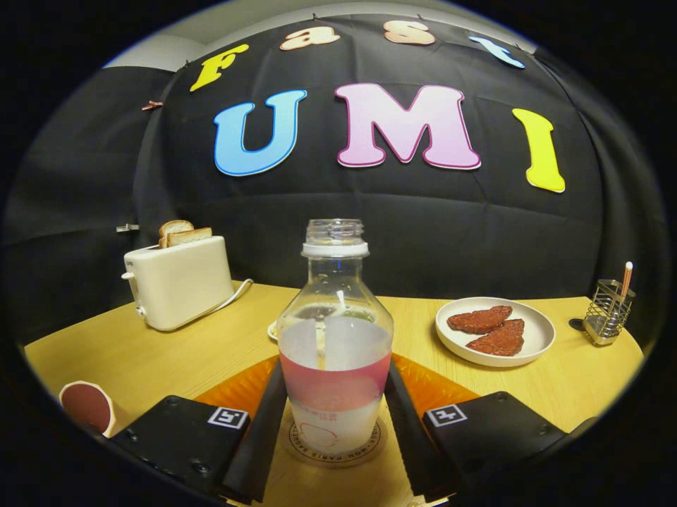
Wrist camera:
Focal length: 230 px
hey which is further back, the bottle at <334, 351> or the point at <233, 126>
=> The point at <233, 126>
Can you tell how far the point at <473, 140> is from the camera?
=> 41.9 centimetres
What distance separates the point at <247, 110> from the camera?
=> 53.8 centimetres
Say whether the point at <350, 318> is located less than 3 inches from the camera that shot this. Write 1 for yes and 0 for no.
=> 0
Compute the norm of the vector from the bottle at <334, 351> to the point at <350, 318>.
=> 1.8 centimetres
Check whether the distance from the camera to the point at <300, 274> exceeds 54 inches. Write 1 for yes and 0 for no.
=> 0
